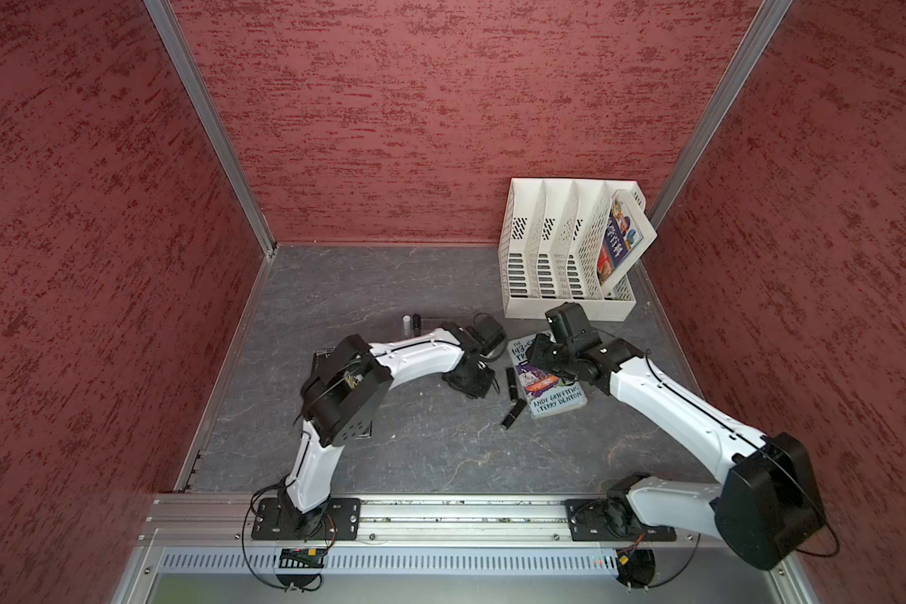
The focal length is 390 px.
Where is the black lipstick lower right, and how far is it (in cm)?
(507, 422), 87.2 cm
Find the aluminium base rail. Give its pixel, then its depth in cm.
(468, 523), 75.8 cm
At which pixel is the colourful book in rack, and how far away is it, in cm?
(624, 233), 97.0 cm
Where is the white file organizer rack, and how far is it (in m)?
(548, 243), 1.190 m
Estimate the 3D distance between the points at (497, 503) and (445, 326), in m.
0.40
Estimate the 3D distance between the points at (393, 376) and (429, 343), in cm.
11.3
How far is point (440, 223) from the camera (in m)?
1.21
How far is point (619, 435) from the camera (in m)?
0.87
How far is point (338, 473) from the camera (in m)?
0.81
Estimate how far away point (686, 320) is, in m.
1.04
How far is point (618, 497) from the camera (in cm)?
66.5
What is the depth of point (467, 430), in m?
0.87
